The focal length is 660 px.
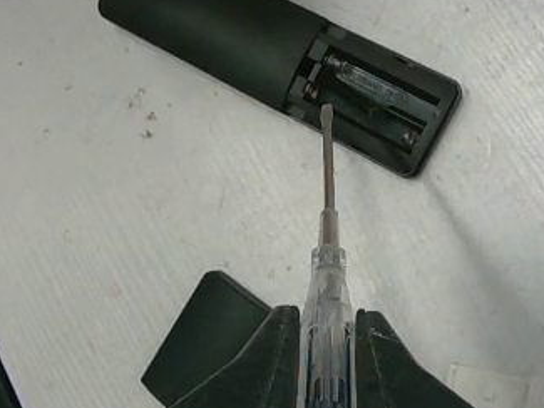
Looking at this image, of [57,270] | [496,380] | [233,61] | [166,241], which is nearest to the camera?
[496,380]

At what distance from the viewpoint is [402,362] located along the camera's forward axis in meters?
0.106

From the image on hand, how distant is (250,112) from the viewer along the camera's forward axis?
0.859 ft

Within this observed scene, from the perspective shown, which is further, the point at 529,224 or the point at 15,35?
the point at 15,35

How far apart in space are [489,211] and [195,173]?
117 millimetres

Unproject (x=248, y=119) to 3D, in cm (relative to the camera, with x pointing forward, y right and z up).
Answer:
(26.2, -0.9, 3.3)

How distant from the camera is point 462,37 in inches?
9.09

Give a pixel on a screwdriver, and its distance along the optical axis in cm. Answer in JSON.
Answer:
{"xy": [325, 273], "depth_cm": 15.0}

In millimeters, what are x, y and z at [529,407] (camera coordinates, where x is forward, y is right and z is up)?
(212, 87, -69)

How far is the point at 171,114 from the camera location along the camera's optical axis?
10.87 inches

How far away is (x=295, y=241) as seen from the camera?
0.250 metres

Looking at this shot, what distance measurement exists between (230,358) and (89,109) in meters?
0.123

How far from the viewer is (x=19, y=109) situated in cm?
30.8

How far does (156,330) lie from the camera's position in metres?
0.272

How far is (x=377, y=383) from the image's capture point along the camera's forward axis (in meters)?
0.096

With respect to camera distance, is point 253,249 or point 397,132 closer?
point 397,132

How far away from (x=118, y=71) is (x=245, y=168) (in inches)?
2.89
